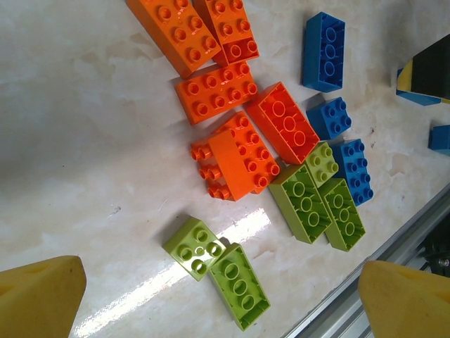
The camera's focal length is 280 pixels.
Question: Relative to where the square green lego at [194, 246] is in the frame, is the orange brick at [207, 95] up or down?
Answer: Up

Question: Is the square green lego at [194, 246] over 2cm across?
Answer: Yep

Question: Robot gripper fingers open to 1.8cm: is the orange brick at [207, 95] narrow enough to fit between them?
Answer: Nope

